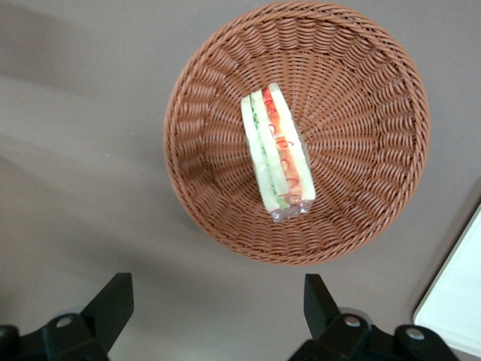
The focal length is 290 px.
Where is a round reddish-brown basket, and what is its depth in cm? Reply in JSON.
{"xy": [218, 218], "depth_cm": 36.8}
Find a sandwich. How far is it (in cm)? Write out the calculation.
Location: (276, 158)
Endpoints: (251, 158), (303, 145)
Size in the image = sqrt((303 - 251)^2 + (158 - 145)^2) = 54 px
True size: about 5.3 cm
Depth = focal length * true size / size in the image = 290 * 5.3 / 54 = 28.5 cm
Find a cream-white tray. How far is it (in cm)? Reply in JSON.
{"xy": [458, 293], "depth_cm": 41.6}
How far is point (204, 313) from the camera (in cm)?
45.3
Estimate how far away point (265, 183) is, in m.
0.278
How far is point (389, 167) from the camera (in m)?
0.347
